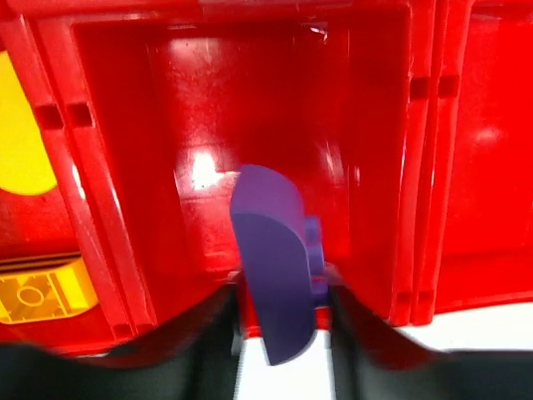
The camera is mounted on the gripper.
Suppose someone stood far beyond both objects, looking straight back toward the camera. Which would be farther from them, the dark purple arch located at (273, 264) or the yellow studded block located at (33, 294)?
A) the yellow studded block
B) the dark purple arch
B

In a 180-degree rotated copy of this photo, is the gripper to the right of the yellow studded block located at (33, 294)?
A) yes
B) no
B

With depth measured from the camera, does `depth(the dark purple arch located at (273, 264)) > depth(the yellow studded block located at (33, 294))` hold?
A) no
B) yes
A

